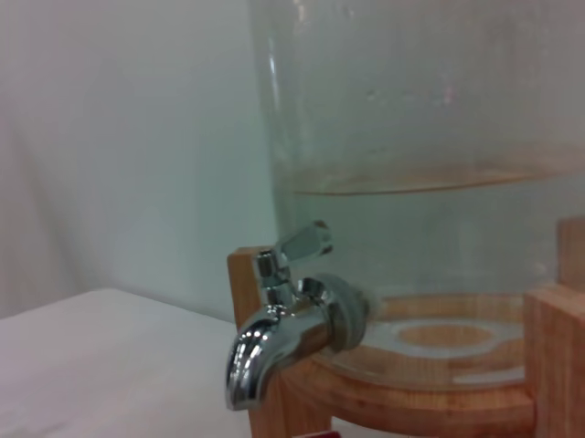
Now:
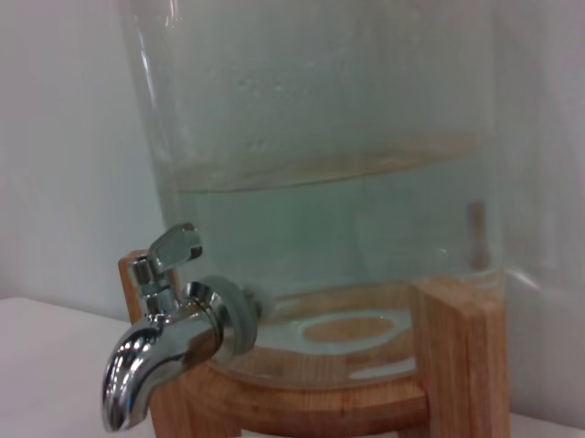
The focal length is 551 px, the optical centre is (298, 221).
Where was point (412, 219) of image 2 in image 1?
[527, 229]
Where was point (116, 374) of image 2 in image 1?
[239, 359]
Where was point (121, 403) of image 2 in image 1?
[243, 386]
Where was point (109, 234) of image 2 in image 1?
[198, 232]
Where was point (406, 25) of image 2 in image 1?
[532, 38]
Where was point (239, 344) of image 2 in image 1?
[348, 339]
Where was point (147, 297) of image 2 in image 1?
[267, 289]
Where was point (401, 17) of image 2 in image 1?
[528, 31]
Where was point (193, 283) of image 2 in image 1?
[305, 279]
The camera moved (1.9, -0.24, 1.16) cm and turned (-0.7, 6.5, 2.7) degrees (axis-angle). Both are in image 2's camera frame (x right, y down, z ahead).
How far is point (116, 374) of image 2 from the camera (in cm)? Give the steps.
In image 1: (239, 359)
Lens distortion: small
With the camera's turn undone = (239, 359) rotated by (0.7, -6.5, -2.7) degrees = (182, 358)
Parallax in x = 182 - 116 = 66 px
Pixels from centre = 182 - 298 = -116 px
Depth = (focal length * move right - pixels from centre * move ahead) / parallax = (551 * 1.9 - (-116) * 1.16) / 66 = (1046.9 - (-134.56)) / 66 = 1181.46 / 66 = 17.9 cm
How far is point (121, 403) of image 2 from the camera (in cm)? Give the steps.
In image 1: (243, 386)
Lens distortion: small
With the camera's turn undone = (243, 386) rotated by (0.7, -6.5, -2.7) degrees = (187, 385)
Parallax in x = 187 - 121 = 66 px
Pixels from centre = 187 - 298 = -111 px
Depth = (focal length * move right - pixels from centre * move ahead) / parallax = (551 * 1.9 - (-111) * 1.16) / 66 = (1046.9 - (-128.76)) / 66 = 1175.66 / 66 = 17.8 cm
